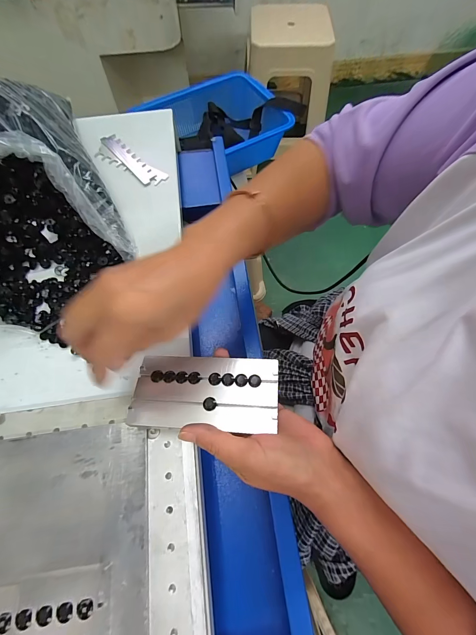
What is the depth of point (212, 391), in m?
0.24
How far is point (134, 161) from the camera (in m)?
0.41
